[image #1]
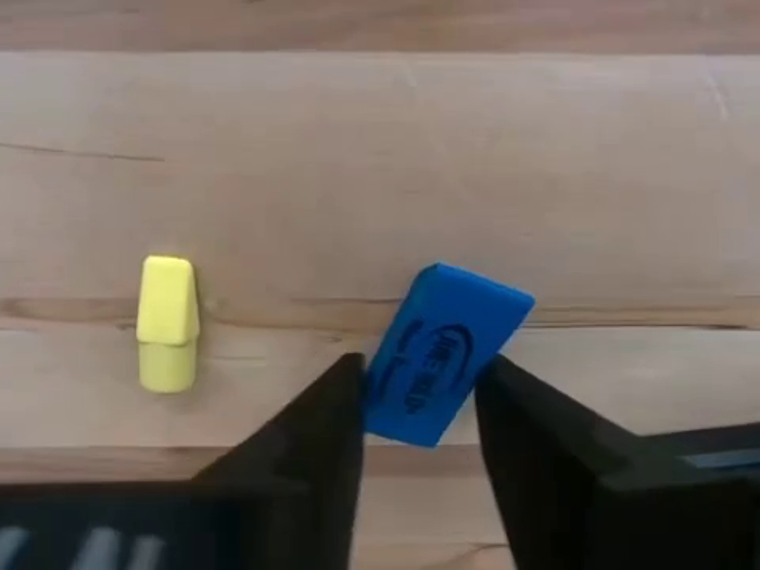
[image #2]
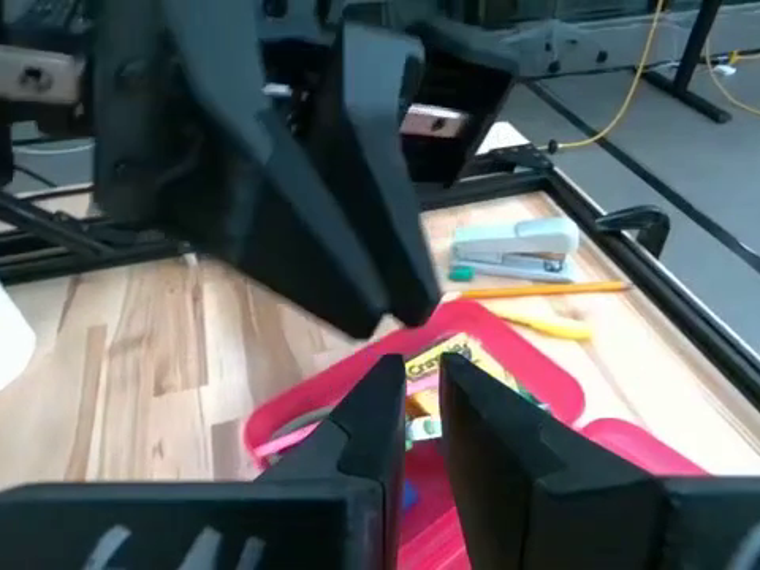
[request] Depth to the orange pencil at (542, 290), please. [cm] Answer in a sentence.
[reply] The orange pencil at (542, 290) lies at roughly 49.1 cm from the camera.
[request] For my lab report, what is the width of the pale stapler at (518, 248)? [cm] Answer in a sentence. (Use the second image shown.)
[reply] Edge to edge, the pale stapler at (518, 248) spans 4.9 cm.
